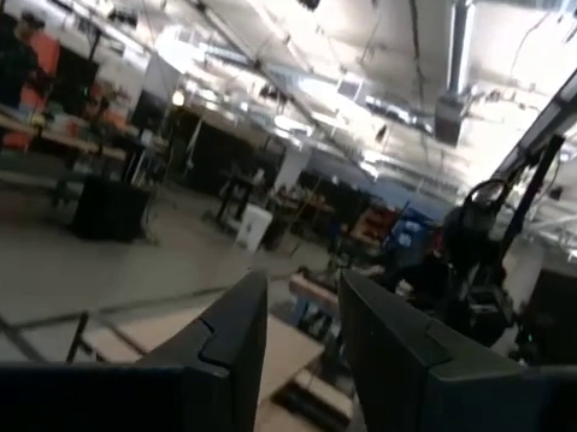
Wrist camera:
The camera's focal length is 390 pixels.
Depth estimate for point <331, 92>, please.
Answer:
4.92 m
Camera-to-point <211, 353> range?
Answer:
0.06 m
How far back from the lens is point <9, 209>?
Answer:
3.47 m
between point <235, 140> and point <380, 307> which is further from camera
Answer:
point <235, 140>
is point <59, 348> nearer to camera compared to point <18, 80>
Answer:
yes
Point <59, 348> and point <380, 307>: distance?
Answer:
2.36 m
